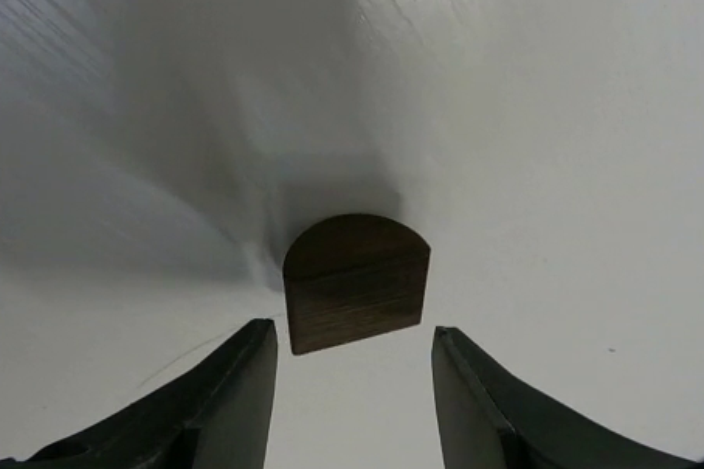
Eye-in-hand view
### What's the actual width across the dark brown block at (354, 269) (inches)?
1.3 inches

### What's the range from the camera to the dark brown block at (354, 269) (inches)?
5.4 inches

